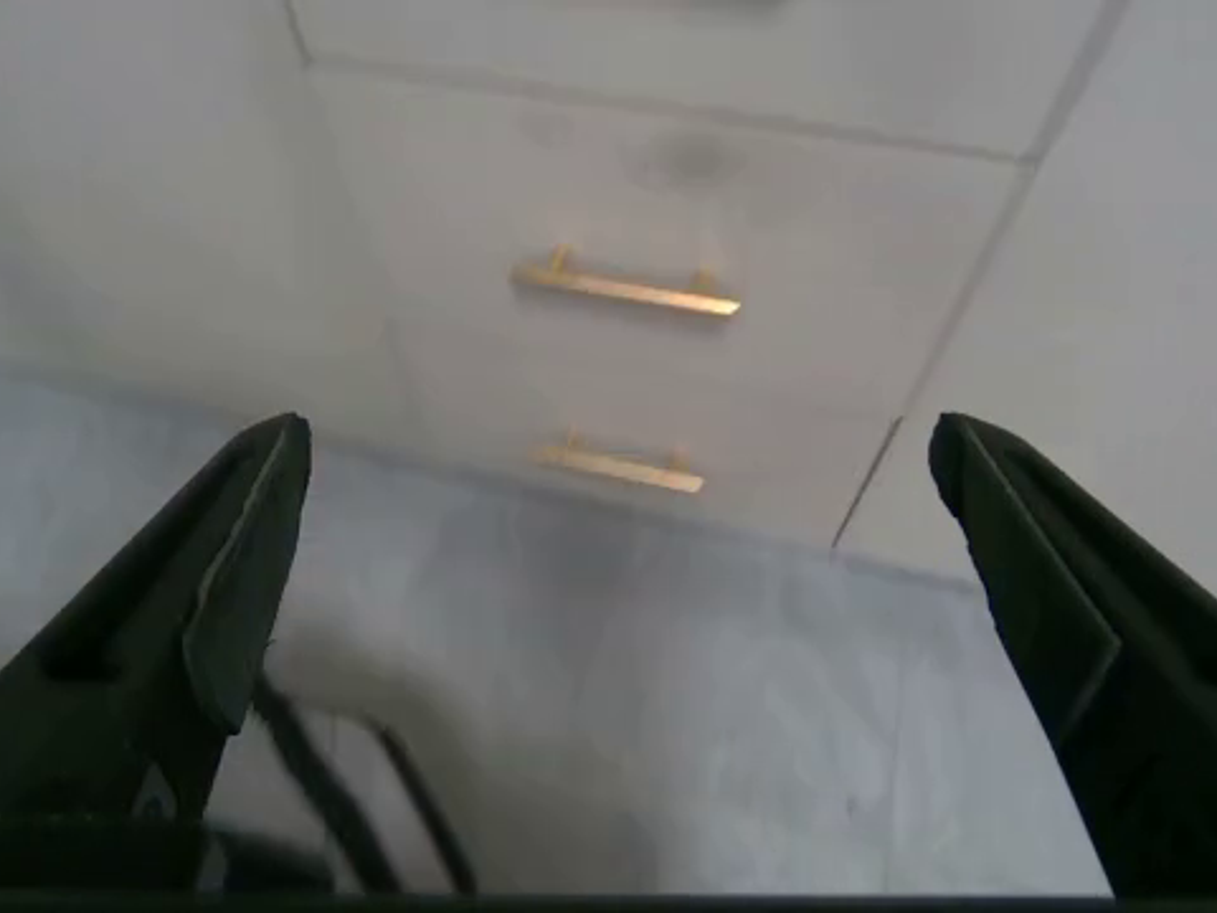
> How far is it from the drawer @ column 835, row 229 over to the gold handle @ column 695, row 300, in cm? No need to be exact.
10
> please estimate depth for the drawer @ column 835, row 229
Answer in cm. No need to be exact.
47
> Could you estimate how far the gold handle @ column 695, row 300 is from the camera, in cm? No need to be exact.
53
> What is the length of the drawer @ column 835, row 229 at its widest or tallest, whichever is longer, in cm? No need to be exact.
38
